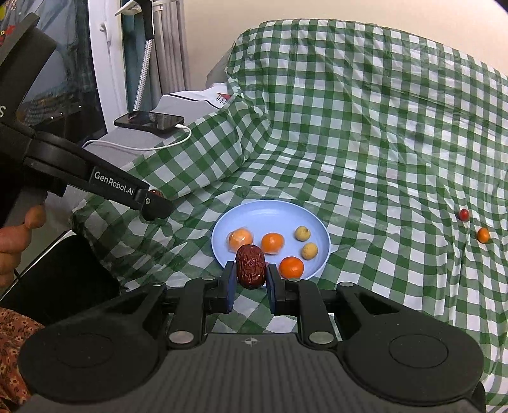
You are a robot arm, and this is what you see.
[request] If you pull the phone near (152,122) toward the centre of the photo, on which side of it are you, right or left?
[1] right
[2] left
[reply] 1
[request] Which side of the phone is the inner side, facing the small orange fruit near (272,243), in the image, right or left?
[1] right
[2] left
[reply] 1
